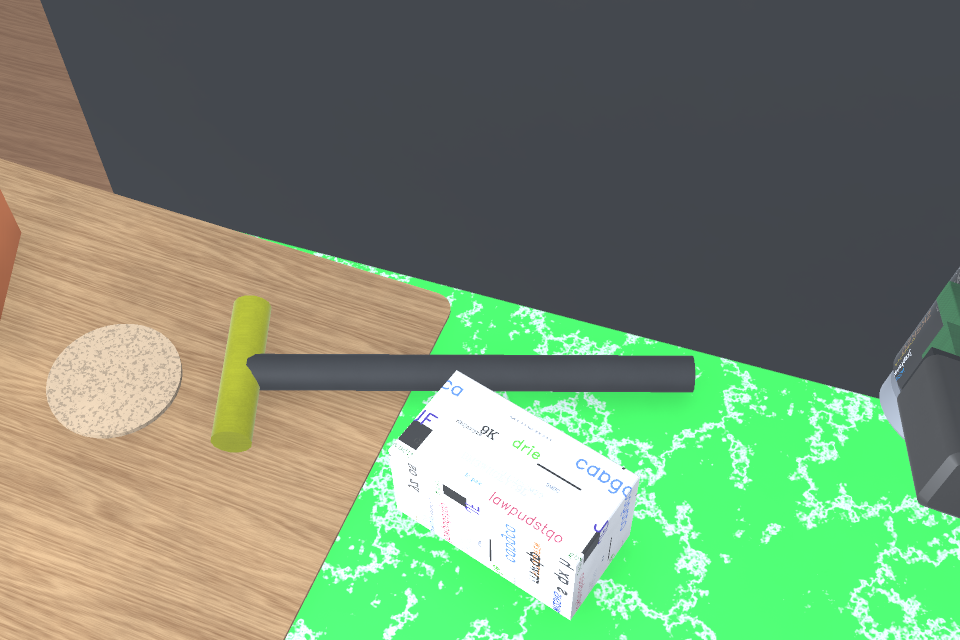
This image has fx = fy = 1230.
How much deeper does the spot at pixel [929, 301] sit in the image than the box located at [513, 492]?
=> 21.0 in.
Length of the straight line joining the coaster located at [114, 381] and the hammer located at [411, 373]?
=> 8.1 in.
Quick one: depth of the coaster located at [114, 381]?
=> 33.2 in.
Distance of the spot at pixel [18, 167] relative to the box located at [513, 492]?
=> 20.1 in.
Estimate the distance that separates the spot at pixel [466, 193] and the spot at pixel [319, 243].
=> 9.9 in.
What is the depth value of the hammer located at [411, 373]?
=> 32.3 in.
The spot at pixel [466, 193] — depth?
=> 53.1 in.
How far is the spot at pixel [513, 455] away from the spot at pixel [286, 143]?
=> 29.7 in.
